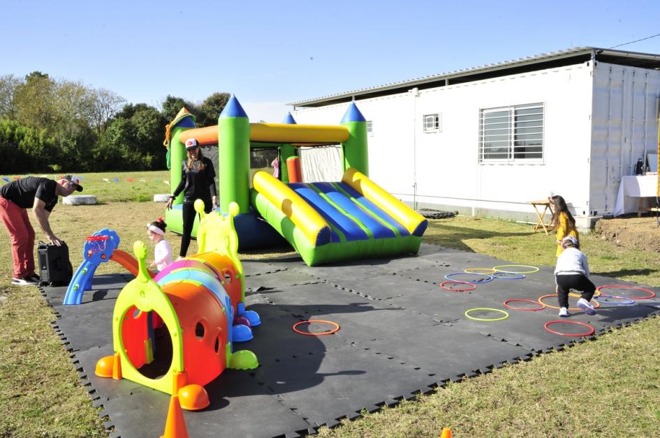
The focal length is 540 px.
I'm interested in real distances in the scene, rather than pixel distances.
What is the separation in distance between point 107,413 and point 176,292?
1.05 meters

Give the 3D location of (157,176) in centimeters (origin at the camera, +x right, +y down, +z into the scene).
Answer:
(-1194, -297, 3728)

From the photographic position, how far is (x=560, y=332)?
5668mm

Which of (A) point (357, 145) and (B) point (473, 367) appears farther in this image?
(A) point (357, 145)

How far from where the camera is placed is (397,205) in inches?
426

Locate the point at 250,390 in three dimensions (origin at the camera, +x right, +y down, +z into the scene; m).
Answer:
(-0.65, 1.39, 4.38)

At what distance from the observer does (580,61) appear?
48.2 feet

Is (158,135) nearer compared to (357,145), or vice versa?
(357,145)

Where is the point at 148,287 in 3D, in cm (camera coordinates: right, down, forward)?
(-142, 53, 422)

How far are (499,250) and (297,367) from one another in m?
7.06

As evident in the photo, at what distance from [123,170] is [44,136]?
268 inches

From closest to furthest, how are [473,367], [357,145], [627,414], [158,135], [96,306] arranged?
[627,414], [473,367], [96,306], [357,145], [158,135]

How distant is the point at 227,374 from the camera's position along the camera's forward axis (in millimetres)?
4699

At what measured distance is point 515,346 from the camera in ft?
17.4

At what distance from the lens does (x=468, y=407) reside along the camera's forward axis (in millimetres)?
4020

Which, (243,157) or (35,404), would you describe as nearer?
(35,404)

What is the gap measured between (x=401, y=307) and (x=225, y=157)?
5459 mm

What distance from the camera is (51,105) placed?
5091cm

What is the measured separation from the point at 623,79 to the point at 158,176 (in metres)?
30.8

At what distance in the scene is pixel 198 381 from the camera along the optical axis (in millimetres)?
4309

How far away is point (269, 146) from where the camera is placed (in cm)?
1417

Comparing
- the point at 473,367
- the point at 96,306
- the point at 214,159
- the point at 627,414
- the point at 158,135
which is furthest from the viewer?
the point at 158,135

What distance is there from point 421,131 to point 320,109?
561 centimetres
